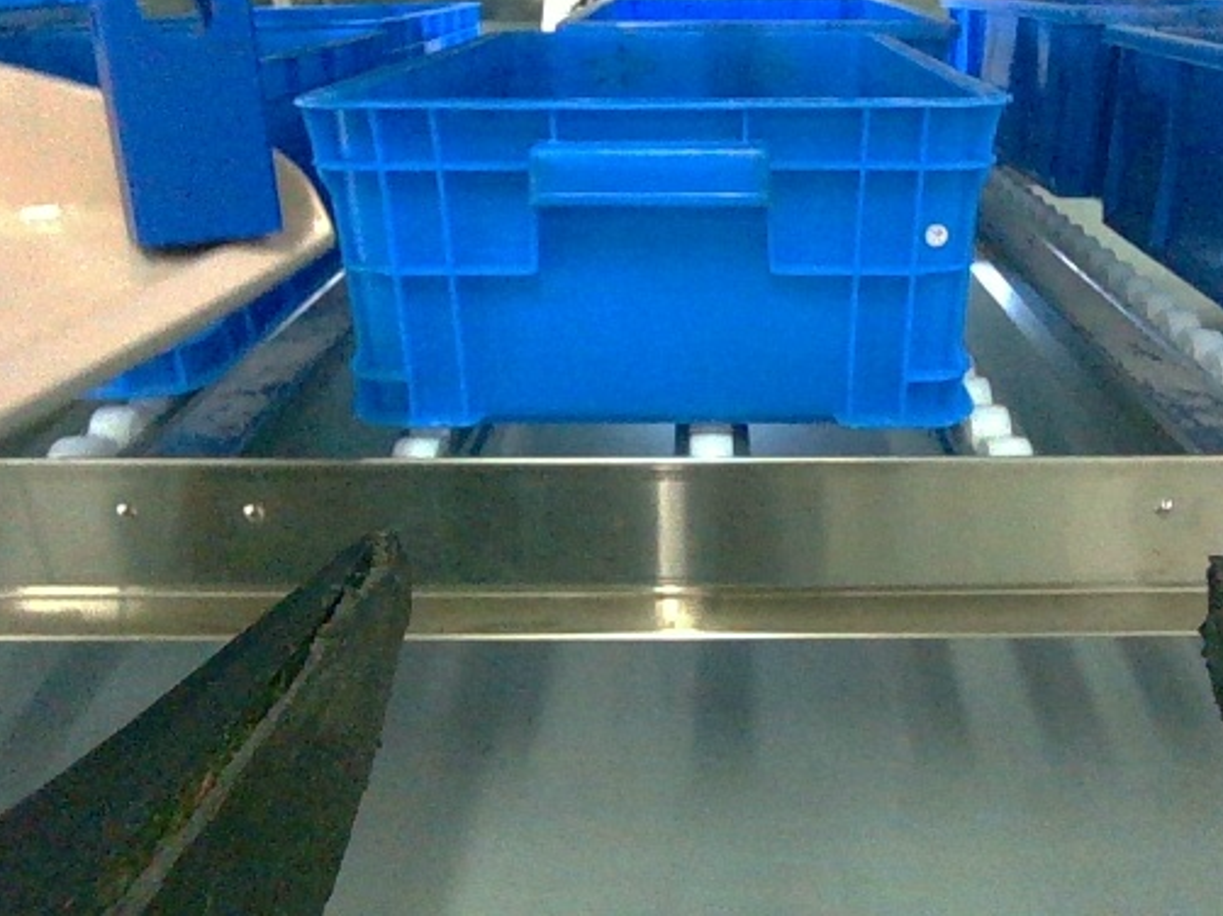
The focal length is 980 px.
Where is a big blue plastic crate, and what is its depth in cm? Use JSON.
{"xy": [605, 222], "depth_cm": 45.1}
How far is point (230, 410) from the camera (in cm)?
46.8
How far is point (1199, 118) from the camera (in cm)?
68.9
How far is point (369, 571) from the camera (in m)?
0.090
